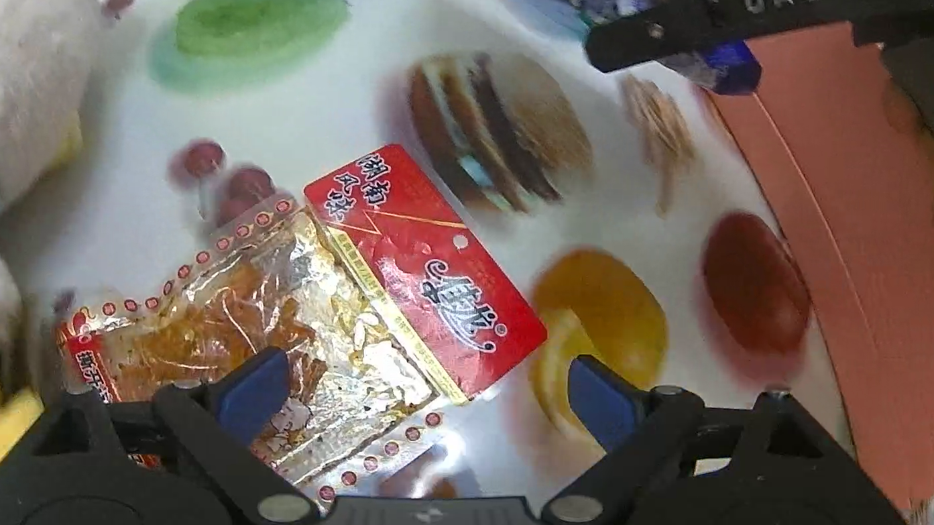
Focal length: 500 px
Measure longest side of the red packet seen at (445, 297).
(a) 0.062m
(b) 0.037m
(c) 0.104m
c
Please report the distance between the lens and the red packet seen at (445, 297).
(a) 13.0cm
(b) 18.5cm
b
